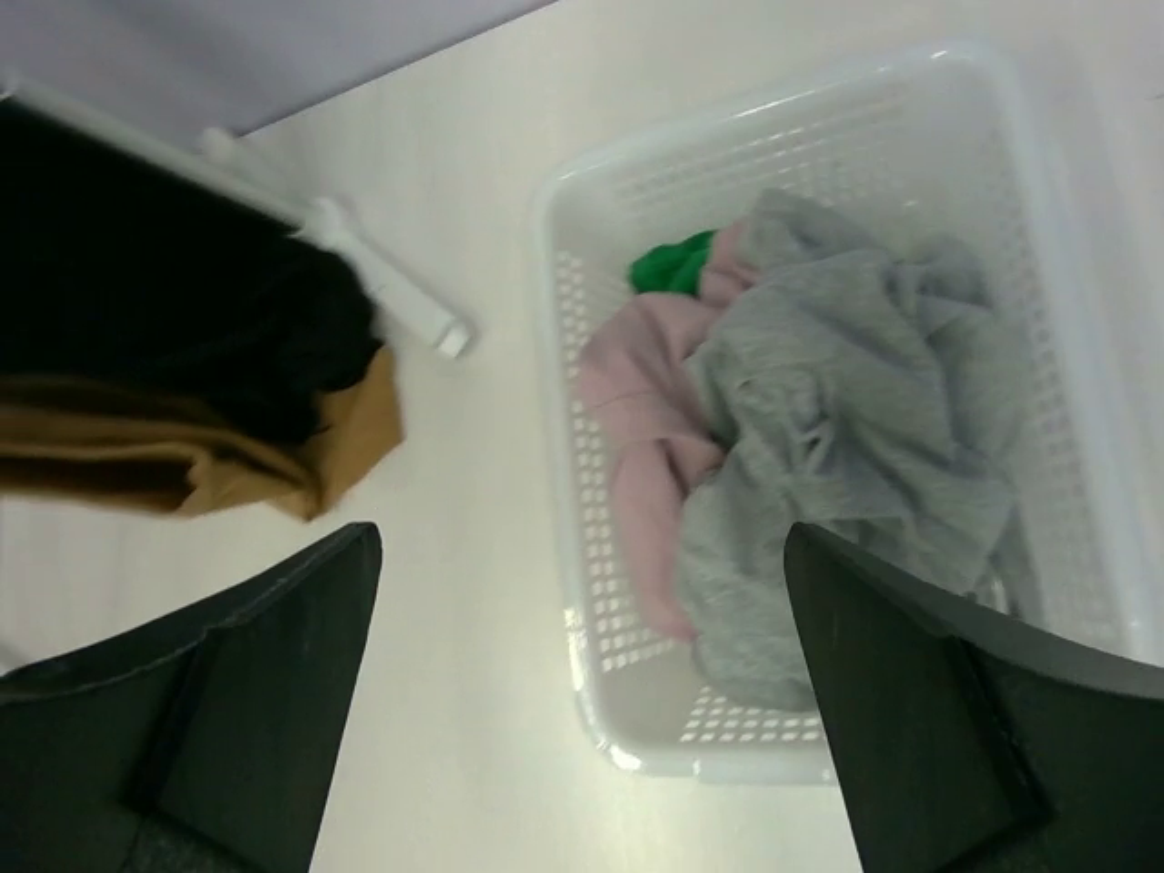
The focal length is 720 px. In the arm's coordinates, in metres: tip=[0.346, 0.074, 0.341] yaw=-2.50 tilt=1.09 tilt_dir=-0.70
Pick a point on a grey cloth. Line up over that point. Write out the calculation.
Grey cloth: pixel (859, 381)
Going straight down, the gripper lands at: (756, 553)
Gap right in the image ≈ 0.050 m
Gap up in the image ≈ 0.072 m
Image right, in the arm's axes = (cos(yaw), sin(yaw)) = (cos(-2.50), sin(-2.50)) = (-0.801, -0.598)
Image up, in the arm's axes = (-sin(yaw), cos(yaw)) = (0.598, -0.801)
Move = gap right · image right + gap up · image up = 0.050 · (-0.801, -0.598) + 0.072 · (0.598, -0.801) = (0.003, -0.088) m
New position = tip + move = (0.346, 0.074) + (0.003, -0.088) = (0.349, -0.014) m
Length of the move = √(0.003² + (-0.088)²) = 0.088 m
Lined up before the move (within 0.02 m)? 0.088 ≥ 0.02, so no
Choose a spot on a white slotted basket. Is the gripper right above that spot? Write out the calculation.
White slotted basket: pixel (919, 140)
Going straight down, the gripper lands at: (756, 553)
Gap right in the image ≈ 0.089 m
Gap up in the image ≈ 0.232 m
Image right, in the arm's axes = (cos(yaw), sin(yaw)) = (cos(-2.50), sin(-2.50)) = (-0.801, -0.598)
Image up, in the arm's axes = (-sin(yaw), cos(yaw)) = (0.598, -0.801)
Move = gap right · image right + gap up · image up = 0.089 · (-0.801, -0.598) + 0.232 · (0.598, -0.801) = (0.067, -0.239) m
New position = tip + move = (0.346, 0.074) + (0.067, -0.239) = (0.413, -0.165) m
Length of the move = √(0.067² + (-0.239)²) = 0.248 m
Lined up (within 0.02 m)? 0.248 ≥ 0.02, so no
